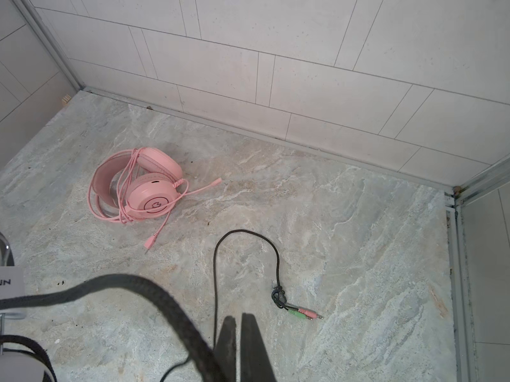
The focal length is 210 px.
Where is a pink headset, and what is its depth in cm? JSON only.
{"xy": [147, 194], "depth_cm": 43.0}
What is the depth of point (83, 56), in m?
0.654
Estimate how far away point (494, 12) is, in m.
0.305
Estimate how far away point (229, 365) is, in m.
0.067
